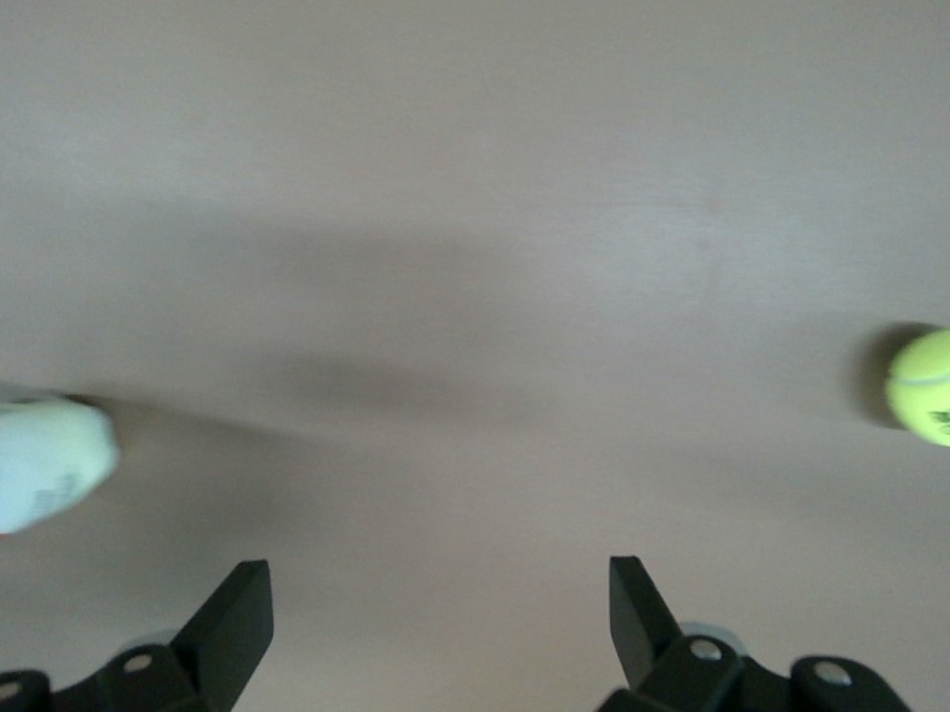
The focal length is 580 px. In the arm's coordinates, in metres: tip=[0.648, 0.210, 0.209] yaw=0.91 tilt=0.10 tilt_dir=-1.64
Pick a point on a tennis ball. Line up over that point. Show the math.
Tennis ball: pixel (918, 384)
Where the gripper would land: (485, 394)
Gap right in the image ≈ 0.246 m
Gap up in the image ≈ 0.015 m
Image right, in the arm's axes = (cos(yaw), sin(yaw)) = (cos(0.91), sin(0.91)) = (0.614, 0.790)
Image up, in the arm's axes = (-sin(yaw), cos(yaw)) = (-0.790, 0.614)
Move = gap right × image right + gap up × image up = 0.246 × (0.614, 0.790) + 0.015 × (-0.790, 0.614) = (0.139, 0.204) m
Goal = tip + move = (0.648, 0.210) + (0.139, 0.204) = (0.787, 0.414) m
Distance to move = √(0.139² + 0.204²) = 0.247 m
Lined up already (within 0.02 m)? 0.247 ≥ 0.02, so no
